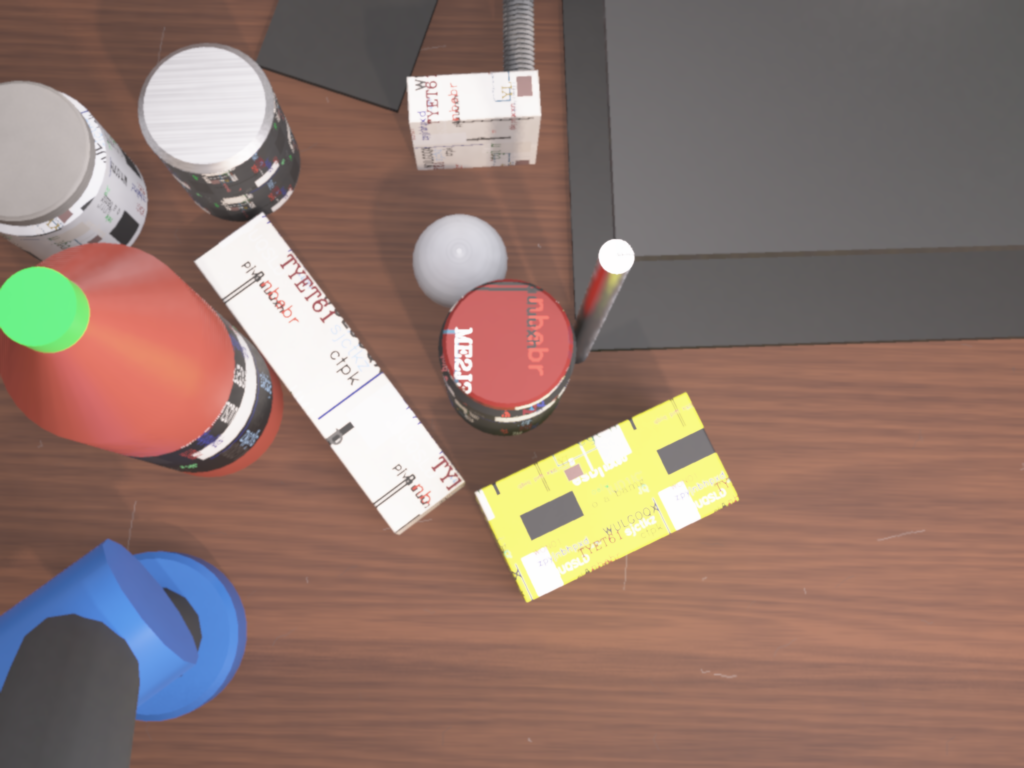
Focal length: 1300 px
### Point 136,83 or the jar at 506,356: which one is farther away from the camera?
Point 136,83.

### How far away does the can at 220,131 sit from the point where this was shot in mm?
705 mm.

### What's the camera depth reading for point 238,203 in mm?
768 mm.

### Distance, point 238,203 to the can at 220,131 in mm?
69 mm.

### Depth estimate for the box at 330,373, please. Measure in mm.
763 mm.

